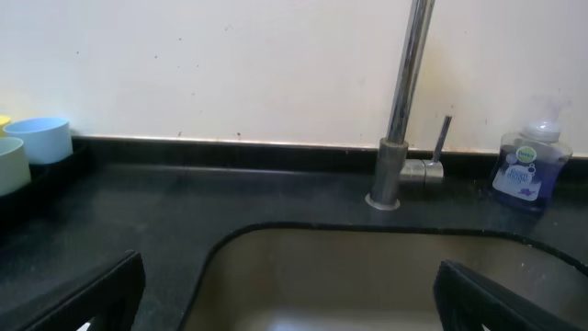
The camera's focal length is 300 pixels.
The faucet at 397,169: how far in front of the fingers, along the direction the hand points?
27.5 centimetres.
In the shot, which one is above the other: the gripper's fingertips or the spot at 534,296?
The gripper's fingertips.
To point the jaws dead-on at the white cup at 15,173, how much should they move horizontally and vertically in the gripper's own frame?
34.5 centimetres to the left, then 10.5 centimetres down.
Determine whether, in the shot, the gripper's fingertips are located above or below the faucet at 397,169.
Below.
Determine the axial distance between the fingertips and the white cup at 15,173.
24.0 centimetres.
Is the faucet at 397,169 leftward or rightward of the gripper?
Right.
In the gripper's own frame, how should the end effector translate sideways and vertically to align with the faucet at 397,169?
13.2 centimetres to the right, then 11.4 centimetres down.
